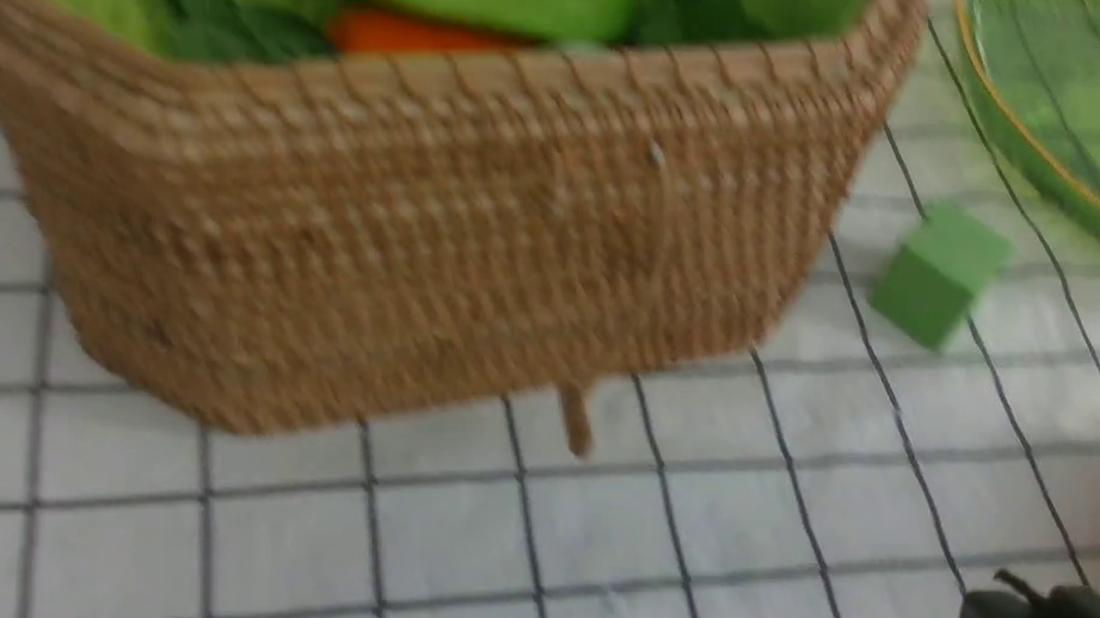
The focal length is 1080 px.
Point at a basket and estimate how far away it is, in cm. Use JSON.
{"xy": [367, 238], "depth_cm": 29.5}
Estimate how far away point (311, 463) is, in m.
0.357
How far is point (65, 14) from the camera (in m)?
0.258
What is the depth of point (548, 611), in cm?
34.4
